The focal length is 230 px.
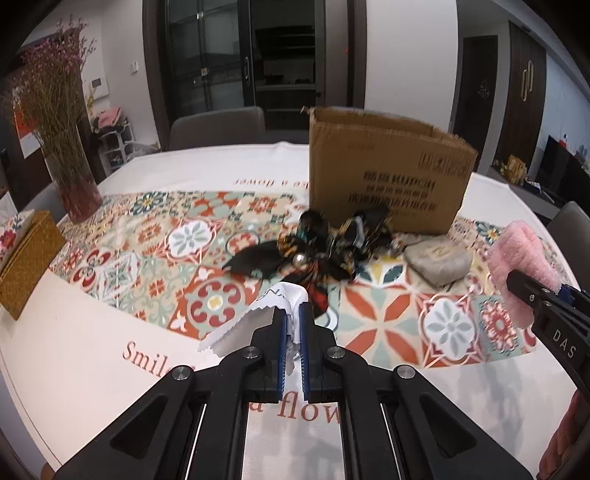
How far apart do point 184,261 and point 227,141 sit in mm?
544

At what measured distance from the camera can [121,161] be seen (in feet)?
4.598

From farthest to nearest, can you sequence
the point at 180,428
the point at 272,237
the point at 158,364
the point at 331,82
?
1. the point at 331,82
2. the point at 272,237
3. the point at 158,364
4. the point at 180,428

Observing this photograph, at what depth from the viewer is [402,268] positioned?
0.890 feet

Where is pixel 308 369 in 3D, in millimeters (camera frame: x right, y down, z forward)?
(6, 42, 74)

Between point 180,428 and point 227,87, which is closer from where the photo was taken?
point 180,428

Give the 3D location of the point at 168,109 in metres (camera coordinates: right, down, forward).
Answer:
(-1.005, -1.145, 1.374)

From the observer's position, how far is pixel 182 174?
0.512 m

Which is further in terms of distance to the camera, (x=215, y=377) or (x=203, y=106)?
(x=203, y=106)

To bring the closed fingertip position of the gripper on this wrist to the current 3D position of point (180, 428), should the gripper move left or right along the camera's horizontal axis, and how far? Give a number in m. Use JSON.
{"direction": "left", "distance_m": 0.033}

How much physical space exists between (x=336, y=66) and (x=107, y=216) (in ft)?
5.034

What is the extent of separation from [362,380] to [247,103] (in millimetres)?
1671

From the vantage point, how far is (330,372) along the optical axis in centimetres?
7.2

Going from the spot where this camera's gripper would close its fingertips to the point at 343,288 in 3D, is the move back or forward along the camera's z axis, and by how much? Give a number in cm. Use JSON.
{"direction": "forward", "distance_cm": 12.3}

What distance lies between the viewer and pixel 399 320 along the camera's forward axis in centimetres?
21.9

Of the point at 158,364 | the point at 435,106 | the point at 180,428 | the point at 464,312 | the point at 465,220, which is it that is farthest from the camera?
the point at 435,106

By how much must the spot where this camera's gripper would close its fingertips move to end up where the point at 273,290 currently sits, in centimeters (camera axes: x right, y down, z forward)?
(-1.1, -1.2, -0.1)

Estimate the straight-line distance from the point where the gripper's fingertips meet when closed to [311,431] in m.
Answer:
0.118

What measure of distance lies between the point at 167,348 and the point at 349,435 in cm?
22.0

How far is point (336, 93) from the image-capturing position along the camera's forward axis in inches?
49.69

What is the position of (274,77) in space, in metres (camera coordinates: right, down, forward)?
(-0.288, -2.713, 2.778)

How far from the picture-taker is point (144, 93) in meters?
1.173

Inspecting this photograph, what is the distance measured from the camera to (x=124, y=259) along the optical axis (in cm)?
29.4

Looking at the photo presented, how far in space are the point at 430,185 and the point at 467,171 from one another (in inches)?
2.56

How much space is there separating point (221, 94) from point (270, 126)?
194.4 centimetres

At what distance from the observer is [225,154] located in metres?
0.592
